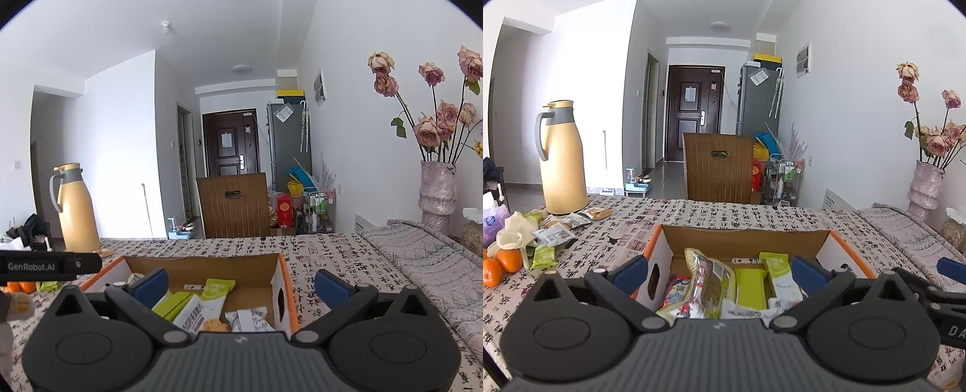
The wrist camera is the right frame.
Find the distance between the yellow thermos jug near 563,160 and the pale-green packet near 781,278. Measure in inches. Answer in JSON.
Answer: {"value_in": 22.6}
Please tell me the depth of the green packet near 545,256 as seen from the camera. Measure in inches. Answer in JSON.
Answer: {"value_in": 12.4}
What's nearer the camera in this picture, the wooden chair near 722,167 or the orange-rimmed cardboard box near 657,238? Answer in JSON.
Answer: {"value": "orange-rimmed cardboard box"}
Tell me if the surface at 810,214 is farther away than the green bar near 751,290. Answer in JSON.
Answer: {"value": true}
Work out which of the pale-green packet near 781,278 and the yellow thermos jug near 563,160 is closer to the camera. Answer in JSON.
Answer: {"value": "pale-green packet"}
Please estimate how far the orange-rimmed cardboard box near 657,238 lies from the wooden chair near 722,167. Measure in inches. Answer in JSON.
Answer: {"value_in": 35.2}
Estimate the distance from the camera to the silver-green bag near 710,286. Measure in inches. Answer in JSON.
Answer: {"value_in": 10.5}
